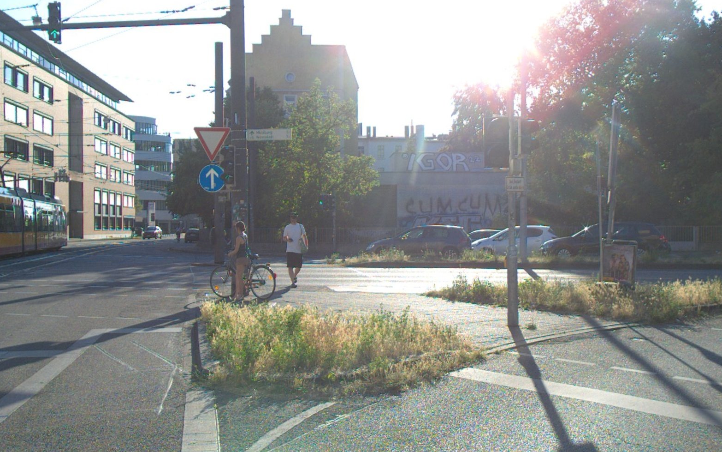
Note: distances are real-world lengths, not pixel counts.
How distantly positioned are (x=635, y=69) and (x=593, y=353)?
181 feet

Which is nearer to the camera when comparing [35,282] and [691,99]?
[35,282]

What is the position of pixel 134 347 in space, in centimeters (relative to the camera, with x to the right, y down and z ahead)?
(-297, 152, 982)

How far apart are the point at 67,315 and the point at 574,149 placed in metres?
36.1

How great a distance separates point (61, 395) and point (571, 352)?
19.1ft

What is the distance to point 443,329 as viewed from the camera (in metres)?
9.87

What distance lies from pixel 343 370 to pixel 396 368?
0.60 m

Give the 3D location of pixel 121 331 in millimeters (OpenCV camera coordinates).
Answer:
(-3586, 1506, 11188)

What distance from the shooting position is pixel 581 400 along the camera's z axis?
666cm

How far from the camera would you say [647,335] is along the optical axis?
10.7 m

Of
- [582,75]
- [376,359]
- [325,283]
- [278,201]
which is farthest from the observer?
[582,75]

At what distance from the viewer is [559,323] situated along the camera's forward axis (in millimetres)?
11612

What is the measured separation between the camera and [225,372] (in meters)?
7.30

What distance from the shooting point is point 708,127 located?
45.4 metres

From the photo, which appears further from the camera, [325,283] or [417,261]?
[417,261]

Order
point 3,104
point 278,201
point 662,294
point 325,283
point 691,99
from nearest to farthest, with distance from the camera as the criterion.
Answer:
point 662,294 < point 325,283 < point 278,201 < point 691,99 < point 3,104

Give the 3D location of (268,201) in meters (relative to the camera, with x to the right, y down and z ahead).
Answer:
(-5.63, -1.39, 45.36)

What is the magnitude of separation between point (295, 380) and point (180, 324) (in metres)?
5.60

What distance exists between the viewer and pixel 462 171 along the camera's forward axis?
52.7 metres

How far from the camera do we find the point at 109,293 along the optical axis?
17373mm

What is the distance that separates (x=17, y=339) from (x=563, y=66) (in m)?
61.6

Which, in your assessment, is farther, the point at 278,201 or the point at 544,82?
the point at 544,82

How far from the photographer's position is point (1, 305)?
14830mm
